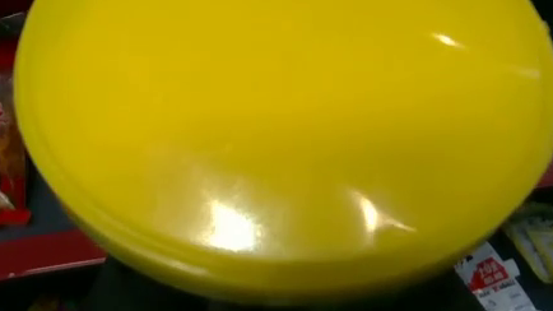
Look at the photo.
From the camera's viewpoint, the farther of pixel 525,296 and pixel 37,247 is pixel 525,296.
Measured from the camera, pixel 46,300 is 32.5 inches away.
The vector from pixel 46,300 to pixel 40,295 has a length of 0.8 inches.
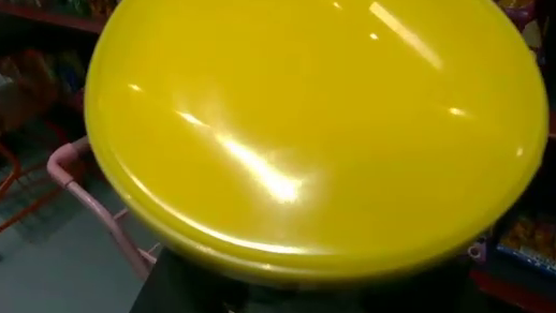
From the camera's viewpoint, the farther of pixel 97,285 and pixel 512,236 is pixel 97,285.
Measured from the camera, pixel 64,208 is 71.2 inches away.
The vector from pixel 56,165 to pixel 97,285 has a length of 42.1 inches.
